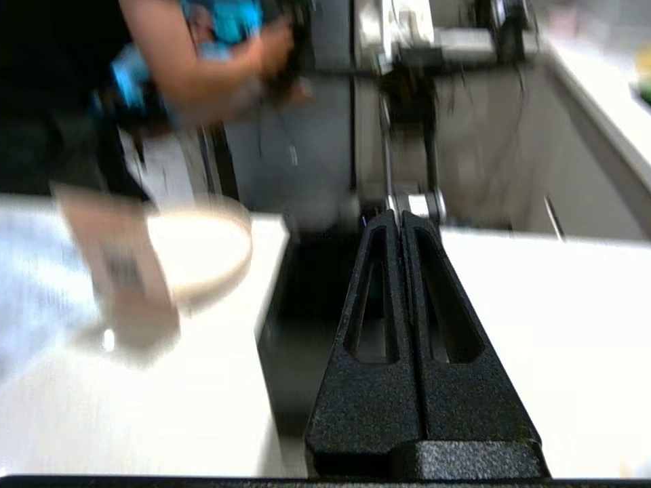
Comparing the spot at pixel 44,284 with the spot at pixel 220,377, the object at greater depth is the spot at pixel 44,284.
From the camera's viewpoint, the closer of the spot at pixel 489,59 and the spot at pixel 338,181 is the spot at pixel 489,59.
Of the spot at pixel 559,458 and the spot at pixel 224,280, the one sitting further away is the spot at pixel 224,280.
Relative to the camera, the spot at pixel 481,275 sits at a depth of 541 mm.
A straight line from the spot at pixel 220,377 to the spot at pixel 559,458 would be 310 mm long.
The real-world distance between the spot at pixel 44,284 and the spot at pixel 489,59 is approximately 1362 mm.
